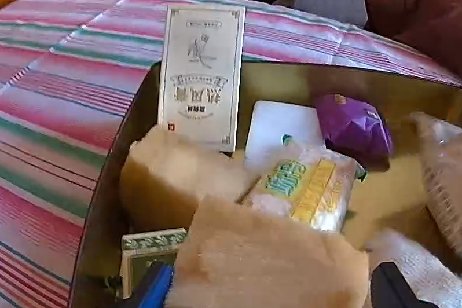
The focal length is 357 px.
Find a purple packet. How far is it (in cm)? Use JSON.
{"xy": [356, 126], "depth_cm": 25.7}
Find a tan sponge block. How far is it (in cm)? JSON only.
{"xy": [269, 300], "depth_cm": 10.4}
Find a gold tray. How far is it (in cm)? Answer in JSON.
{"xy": [107, 207], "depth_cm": 17.6}
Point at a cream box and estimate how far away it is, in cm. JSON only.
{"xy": [203, 79], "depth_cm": 21.3}
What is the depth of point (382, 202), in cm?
24.5
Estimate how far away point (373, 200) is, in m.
0.245
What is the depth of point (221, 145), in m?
0.221
